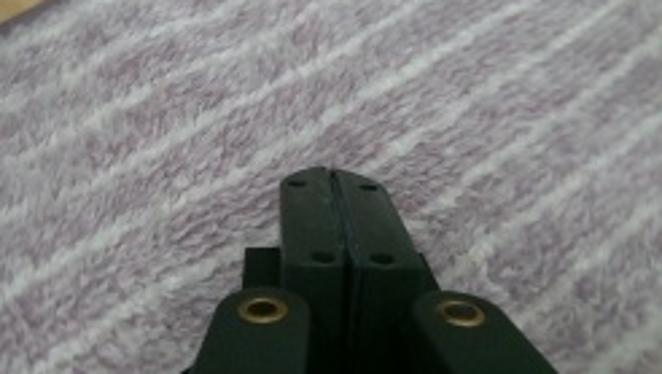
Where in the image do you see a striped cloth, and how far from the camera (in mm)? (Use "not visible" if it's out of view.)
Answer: 518,79, 143mm
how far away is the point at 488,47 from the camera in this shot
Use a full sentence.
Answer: Along the camera's viewing axis, the point at 488,47 is 148mm out.
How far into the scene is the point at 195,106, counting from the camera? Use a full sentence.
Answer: Looking through the camera, the point at 195,106 is about 130mm away.
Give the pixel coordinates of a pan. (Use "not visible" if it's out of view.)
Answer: not visible
